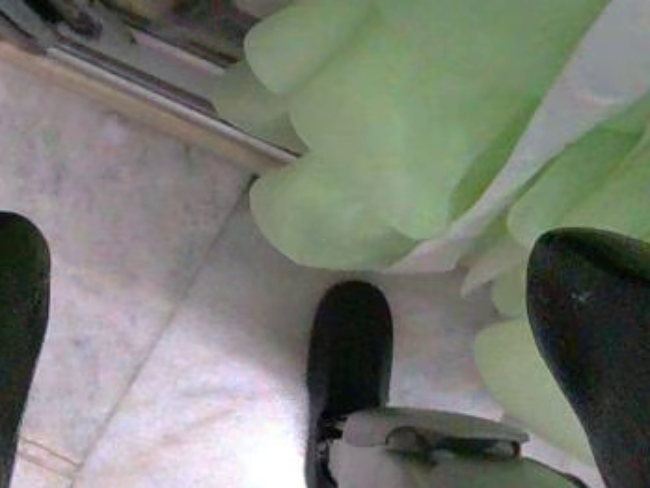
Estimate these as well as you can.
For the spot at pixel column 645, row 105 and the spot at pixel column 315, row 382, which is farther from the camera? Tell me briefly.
The spot at pixel column 315, row 382 is the farther one.

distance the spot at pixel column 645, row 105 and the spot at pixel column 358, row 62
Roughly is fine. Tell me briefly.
Just about 10 cm.

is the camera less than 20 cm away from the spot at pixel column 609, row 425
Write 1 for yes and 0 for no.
1

